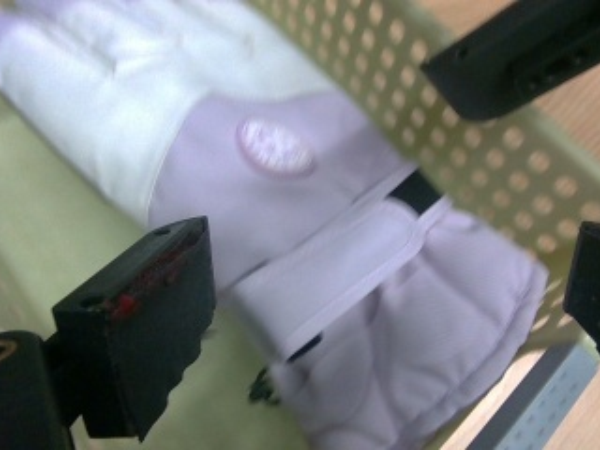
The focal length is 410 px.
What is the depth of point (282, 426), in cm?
16.8
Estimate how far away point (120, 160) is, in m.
0.139
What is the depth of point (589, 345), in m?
0.128
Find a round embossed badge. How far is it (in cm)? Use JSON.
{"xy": [276, 150], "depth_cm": 14.7}
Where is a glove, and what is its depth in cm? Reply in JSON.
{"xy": [169, 92], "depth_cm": 14.8}
